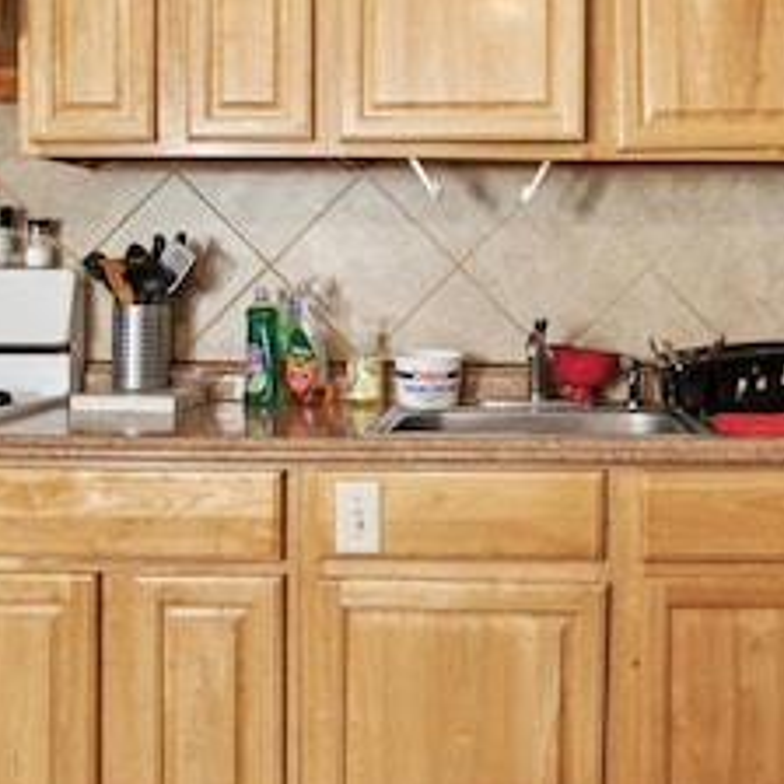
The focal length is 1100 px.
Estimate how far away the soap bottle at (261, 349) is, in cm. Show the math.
Edge pixels: (265, 291), (263, 408)
Real size ≈ 25.0 cm
Size in pixels = sqrt((265 - 263)^2 + (408 - 291)^2) = 117 px
Distance from the camera = focal length * real size / size in pixels = 1100 * 25.0 / 117 = 235.0 cm
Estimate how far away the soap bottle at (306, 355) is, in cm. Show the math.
Edge pixels: (306, 296), (305, 403)
Real size ≈ 23.6 cm
Size in pixels = sqrt((306 - 305)^2 + (403 - 296)^2) = 107 px
Distance from the camera = focal length * real size / size in pixels = 1100 * 23.6 / 107 = 242.6 cm
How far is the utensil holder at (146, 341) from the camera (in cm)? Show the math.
Edge pixels: (142, 302), (142, 393)
Real size ≈ 19.3 cm
Size in pixels = 393 - 302 = 91 px
Distance from the camera = focal length * real size / size in pixels = 1100 * 19.3 / 91 = 233.3 cm
